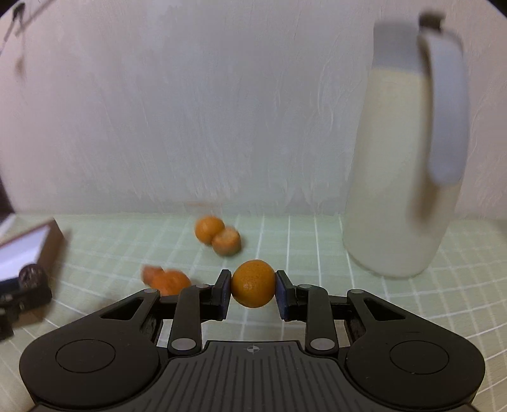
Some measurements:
<question>The small orange fruit at (x=208, y=226) — depth?</question>
<answer>12in.</answer>
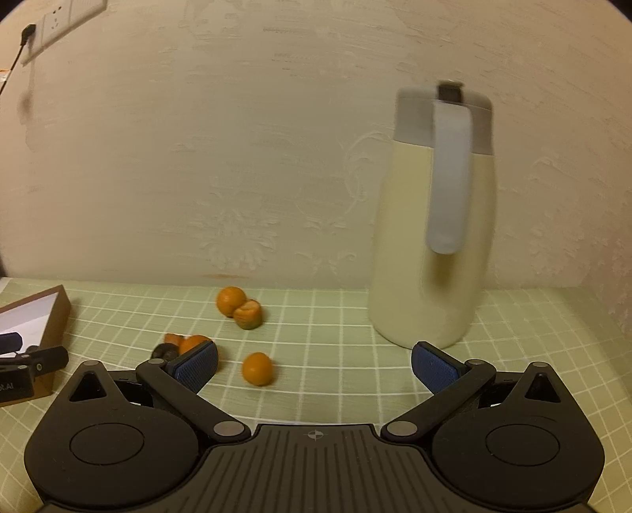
<question>The small orange fruit at (x=231, y=298) — depth?</question>
<answer>14in.</answer>
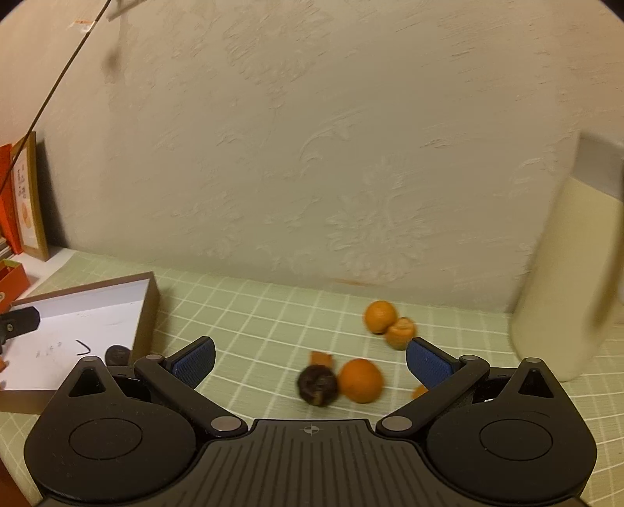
<question>The dark fruit at (x=317, y=382) — depth?</question>
<answer>10in.</answer>
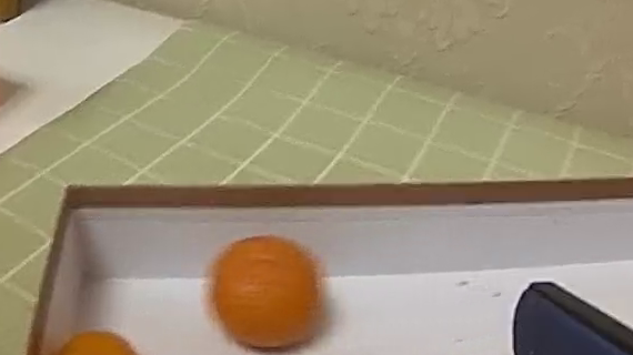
<question>The small orange fruit at (x=267, y=279) — depth?</question>
<answer>11in.</answer>
